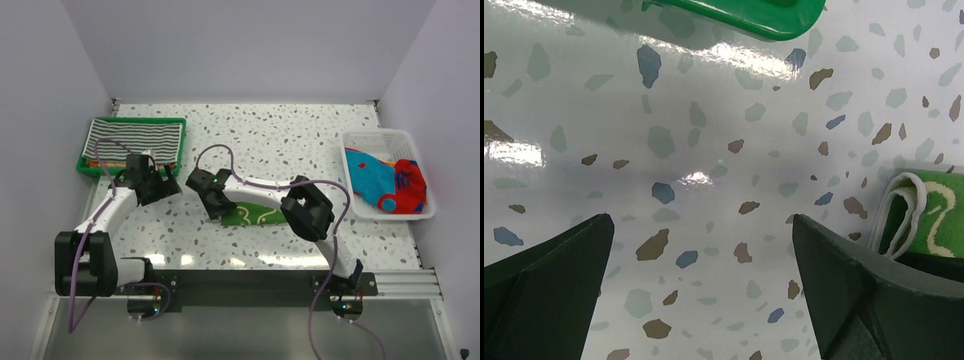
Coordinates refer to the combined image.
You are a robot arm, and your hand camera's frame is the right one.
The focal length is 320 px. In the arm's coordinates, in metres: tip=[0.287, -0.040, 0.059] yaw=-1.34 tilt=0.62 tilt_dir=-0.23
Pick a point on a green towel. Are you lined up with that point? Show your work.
Green towel: pixel (932, 221)
Going straight down, the gripper lands at: (679, 185)
Error right in the picture ≈ 0.201 m
Error up in the picture ≈ -0.046 m
Picture right, in the arm's axes = (cos(yaw), sin(yaw)) = (cos(-1.34), sin(-1.34)) = (0.229, -0.973)
Picture up, in the arm's axes = (-sin(yaw), cos(yaw)) = (0.973, 0.229)
Move = error right × picture right + error up × picture up = 0.201 × (0.229, -0.973) + (-0.046) × (0.973, 0.229) = (0.001, -0.206) m
Goal = tip + move = (0.287, -0.040) + (0.001, -0.206) = (0.288, -0.246) m
Length of the move = √(0.001² + (-0.206)²) = 0.206 m
Lined up (within 0.02 m)? 0.206 ≥ 0.02, so no
